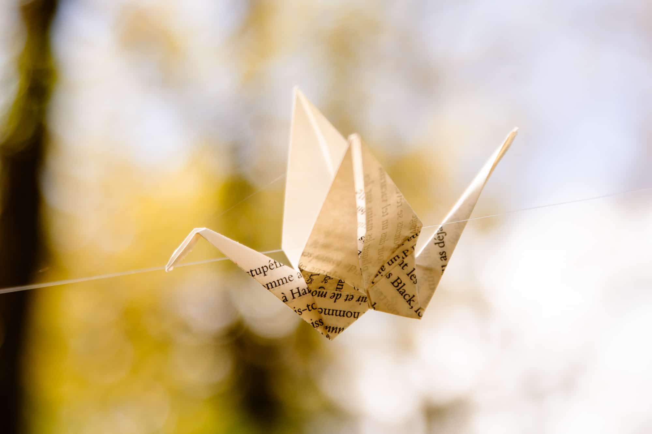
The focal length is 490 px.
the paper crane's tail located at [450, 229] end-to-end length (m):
0.06
